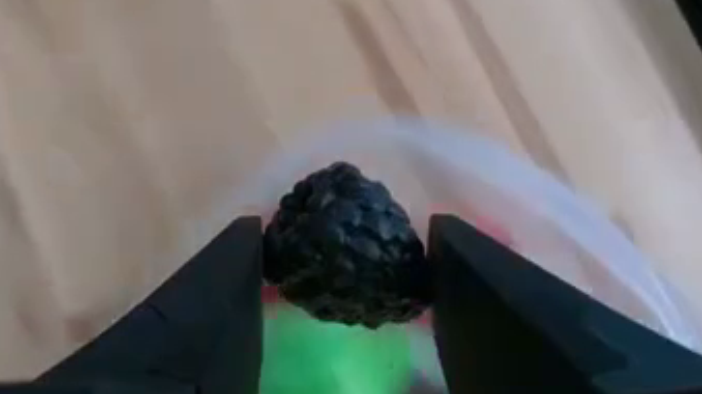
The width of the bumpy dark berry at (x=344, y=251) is 27 mm.
